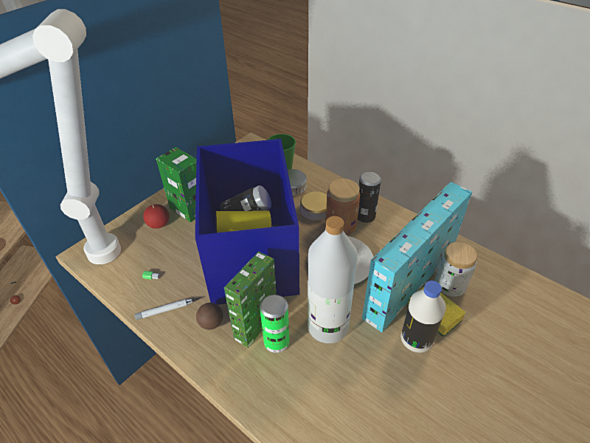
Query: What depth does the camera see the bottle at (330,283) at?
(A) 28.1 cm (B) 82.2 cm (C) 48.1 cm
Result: B
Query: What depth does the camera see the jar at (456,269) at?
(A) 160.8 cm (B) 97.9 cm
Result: B
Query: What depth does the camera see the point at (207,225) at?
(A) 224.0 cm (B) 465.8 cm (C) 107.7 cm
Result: C
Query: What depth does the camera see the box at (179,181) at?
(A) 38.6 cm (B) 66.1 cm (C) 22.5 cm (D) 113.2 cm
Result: D
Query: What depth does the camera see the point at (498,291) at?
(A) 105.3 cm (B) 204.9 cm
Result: A
